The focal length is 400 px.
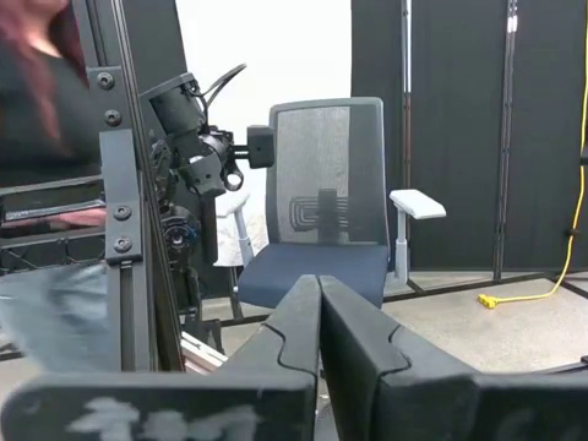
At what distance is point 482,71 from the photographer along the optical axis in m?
2.088

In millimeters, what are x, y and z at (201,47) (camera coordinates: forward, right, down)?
(2027, -481, -898)

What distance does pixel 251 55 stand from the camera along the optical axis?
80.17 inches

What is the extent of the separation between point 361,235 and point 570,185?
4.786 ft

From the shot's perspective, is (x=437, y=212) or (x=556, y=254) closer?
(x=437, y=212)

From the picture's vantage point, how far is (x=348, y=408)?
0.075 metres

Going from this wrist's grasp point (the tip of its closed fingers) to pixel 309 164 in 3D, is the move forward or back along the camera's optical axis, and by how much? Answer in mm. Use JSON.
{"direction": "forward", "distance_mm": 1403}

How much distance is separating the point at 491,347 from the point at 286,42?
5.620 ft

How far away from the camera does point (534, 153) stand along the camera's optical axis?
218.1 cm

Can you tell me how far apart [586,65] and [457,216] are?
38.39 inches

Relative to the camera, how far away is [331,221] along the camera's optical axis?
1523mm

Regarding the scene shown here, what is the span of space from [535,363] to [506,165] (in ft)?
3.564

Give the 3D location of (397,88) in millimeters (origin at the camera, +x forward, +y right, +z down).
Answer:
(2096, 539, -690)

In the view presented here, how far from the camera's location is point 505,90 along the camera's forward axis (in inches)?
82.64

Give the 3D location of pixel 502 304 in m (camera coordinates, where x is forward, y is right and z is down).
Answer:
(1.999, 1.036, 0.418)

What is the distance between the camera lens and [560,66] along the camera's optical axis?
2072mm

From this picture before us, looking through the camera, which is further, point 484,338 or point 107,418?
point 484,338

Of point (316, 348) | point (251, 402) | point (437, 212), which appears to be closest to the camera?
point (251, 402)

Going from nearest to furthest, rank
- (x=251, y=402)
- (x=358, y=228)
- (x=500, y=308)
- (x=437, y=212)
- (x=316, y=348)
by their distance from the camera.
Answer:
(x=251, y=402) < (x=316, y=348) < (x=437, y=212) < (x=358, y=228) < (x=500, y=308)

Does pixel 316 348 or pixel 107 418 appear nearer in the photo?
pixel 107 418

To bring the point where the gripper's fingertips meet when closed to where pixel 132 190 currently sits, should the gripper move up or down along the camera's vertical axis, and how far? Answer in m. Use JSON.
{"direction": "up", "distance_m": 0.039}

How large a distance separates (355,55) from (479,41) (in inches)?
24.94

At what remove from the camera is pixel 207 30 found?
200.4 centimetres

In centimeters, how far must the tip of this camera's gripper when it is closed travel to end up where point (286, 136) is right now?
145.2

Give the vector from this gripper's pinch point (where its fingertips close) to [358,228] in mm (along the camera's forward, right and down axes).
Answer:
(1388, 233, 11)

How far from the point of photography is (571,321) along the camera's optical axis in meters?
1.805

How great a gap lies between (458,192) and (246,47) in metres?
1.395
